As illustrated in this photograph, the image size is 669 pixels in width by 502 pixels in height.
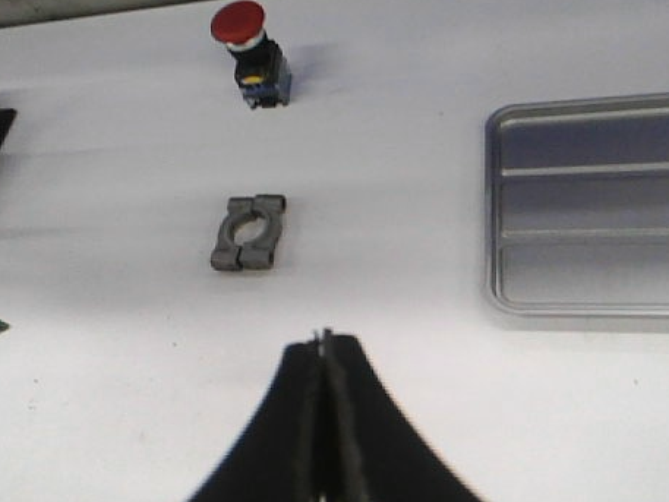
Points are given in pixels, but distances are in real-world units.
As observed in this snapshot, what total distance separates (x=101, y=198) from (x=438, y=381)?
280mm

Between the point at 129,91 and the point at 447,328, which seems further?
the point at 129,91

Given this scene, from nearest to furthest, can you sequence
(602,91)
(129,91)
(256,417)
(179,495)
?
1. (256,417)
2. (179,495)
3. (602,91)
4. (129,91)

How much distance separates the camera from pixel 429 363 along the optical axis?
1.297ft

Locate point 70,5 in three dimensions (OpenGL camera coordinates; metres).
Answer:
(-0.239, 0.223, -0.635)

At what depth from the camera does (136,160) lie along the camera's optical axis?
530 mm

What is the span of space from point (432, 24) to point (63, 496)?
0.392m

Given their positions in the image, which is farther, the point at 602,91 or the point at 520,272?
the point at 602,91

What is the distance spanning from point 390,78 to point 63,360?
288 millimetres

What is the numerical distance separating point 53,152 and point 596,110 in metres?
0.397

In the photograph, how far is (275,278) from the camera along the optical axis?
0.447 metres

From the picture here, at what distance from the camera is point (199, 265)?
466 mm

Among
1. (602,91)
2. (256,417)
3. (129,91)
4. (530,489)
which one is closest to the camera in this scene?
(256,417)

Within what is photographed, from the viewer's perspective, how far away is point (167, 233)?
48.7cm

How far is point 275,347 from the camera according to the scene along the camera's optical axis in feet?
1.390

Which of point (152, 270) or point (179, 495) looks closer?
point (179, 495)

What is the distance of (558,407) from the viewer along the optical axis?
36.9 centimetres

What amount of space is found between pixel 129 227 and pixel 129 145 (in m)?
0.077

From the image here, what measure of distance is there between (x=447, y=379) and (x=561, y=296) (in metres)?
0.076

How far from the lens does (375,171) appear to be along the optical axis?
0.468 meters

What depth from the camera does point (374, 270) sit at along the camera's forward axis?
432mm

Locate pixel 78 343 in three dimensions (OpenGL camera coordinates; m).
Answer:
(-0.163, -0.058, -0.460)

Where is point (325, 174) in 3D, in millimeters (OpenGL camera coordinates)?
(-6, 51, -477)
